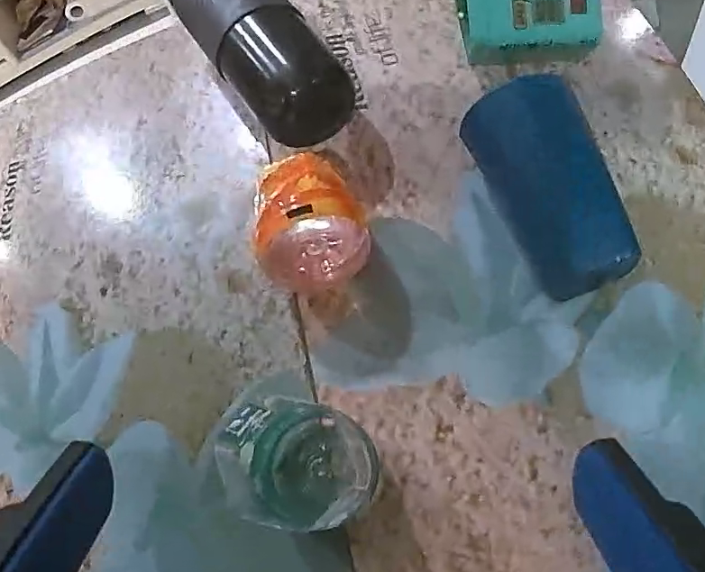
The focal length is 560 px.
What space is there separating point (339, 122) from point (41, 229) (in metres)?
0.256

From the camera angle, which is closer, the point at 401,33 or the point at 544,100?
the point at 544,100

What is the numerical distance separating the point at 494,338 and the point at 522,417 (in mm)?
48

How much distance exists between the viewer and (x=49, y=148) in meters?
0.436

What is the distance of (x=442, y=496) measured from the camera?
277 millimetres

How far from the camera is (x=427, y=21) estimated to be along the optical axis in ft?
1.332

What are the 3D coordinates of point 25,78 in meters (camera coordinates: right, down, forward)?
(-1.182, -0.753, 1.653)

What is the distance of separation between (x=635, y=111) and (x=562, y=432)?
0.231 m

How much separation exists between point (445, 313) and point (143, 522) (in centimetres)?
22.2

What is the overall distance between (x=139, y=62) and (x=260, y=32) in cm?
18.4

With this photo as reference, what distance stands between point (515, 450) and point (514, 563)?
62 mm

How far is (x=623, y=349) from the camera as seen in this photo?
28.7 centimetres

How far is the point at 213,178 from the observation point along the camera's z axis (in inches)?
15.05

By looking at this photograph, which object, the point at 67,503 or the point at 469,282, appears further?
the point at 469,282

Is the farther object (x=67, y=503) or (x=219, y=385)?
(x=219, y=385)

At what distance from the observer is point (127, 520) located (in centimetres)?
30.1

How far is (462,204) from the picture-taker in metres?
0.339

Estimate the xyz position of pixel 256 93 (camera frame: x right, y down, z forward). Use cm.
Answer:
(-6.1, -12.3, 33.5)

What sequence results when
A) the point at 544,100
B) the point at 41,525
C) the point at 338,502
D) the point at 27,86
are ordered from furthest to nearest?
1. the point at 27,86
2. the point at 544,100
3. the point at 338,502
4. the point at 41,525

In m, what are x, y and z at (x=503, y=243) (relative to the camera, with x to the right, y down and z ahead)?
(0.091, -0.025, 0.325)

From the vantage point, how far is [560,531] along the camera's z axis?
0.846 ft

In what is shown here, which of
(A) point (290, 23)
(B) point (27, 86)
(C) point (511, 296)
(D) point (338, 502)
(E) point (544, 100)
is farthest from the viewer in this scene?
(B) point (27, 86)

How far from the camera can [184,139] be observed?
0.403 metres
